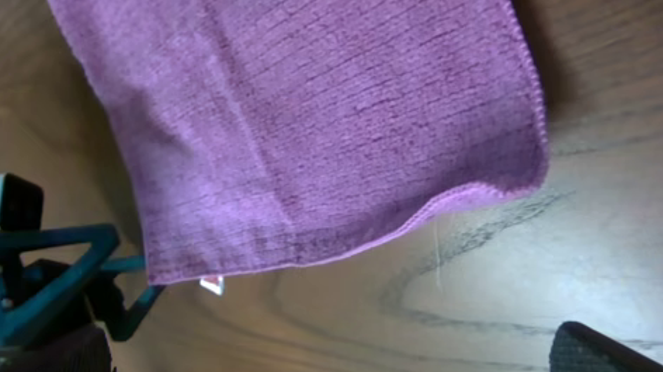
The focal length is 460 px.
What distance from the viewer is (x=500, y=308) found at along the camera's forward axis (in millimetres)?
201

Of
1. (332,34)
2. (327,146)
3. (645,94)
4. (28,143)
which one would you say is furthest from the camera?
(28,143)

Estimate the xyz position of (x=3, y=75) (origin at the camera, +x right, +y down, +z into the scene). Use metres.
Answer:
(-0.315, -0.107, 0.430)

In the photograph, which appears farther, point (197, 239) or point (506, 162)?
point (197, 239)

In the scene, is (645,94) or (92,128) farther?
(92,128)

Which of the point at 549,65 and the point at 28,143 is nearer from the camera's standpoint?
the point at 549,65

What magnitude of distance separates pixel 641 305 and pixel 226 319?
0.267m

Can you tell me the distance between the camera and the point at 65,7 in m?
0.317

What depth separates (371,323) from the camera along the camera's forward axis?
0.828 feet

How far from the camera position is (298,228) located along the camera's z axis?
258 millimetres

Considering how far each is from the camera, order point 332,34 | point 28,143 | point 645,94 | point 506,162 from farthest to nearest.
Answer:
1. point 28,143
2. point 332,34
3. point 506,162
4. point 645,94

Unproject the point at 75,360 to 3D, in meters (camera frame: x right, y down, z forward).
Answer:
(-0.047, 0.032, 0.082)

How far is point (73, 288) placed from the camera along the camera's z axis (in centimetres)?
24.9

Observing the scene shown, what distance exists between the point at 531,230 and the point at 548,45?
0.231ft

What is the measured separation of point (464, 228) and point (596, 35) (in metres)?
0.088

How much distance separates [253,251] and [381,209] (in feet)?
0.320

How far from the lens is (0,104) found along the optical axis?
46.2 cm

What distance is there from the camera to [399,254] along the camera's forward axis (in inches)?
8.81

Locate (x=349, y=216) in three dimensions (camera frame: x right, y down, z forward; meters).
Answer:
(0.009, 0.016, 0.233)

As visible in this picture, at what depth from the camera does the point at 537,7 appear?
15.4cm

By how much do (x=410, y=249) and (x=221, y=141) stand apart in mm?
129

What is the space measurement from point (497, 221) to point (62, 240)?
23.2 centimetres

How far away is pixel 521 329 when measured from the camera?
19.8 centimetres
